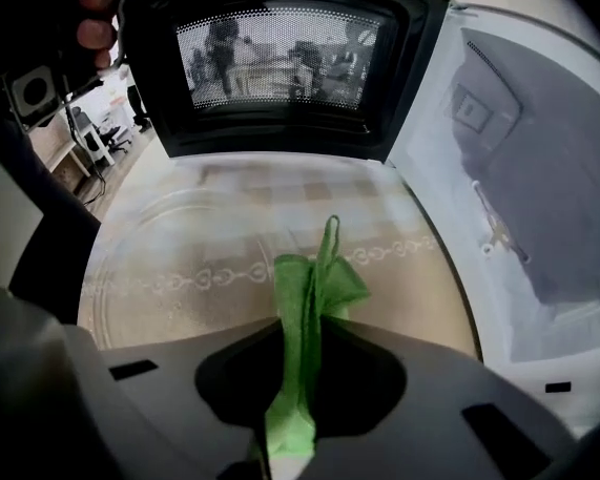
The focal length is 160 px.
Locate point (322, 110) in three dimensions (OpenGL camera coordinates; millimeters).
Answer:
(27, 164, -168)

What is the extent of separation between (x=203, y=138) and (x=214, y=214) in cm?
12.4

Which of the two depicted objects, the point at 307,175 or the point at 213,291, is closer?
the point at 213,291

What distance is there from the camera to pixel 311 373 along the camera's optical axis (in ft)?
0.278

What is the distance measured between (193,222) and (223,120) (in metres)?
0.141

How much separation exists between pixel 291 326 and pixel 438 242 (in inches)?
8.38

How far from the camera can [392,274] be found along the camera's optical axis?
0.147 metres

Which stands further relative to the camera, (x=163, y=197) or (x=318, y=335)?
(x=163, y=197)

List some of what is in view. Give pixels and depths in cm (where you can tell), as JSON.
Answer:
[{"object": "cloth", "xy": [316, 283]}, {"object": "open microwave", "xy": [532, 183]}, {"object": "plate", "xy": [194, 251], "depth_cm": 14.3}]

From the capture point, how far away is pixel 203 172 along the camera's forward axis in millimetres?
204

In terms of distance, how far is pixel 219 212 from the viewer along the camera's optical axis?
168mm

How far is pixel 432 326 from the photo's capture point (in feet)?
0.400

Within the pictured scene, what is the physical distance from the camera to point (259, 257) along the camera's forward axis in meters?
0.146

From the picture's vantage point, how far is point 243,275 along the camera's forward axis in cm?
13.6

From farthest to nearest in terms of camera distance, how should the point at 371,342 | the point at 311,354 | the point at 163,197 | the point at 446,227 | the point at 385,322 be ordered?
the point at 163,197, the point at 446,227, the point at 385,322, the point at 311,354, the point at 371,342

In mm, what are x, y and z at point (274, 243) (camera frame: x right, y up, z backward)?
(-25, -3, -154)

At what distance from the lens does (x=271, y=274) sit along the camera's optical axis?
0.454 ft

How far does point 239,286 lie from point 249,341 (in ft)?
0.228
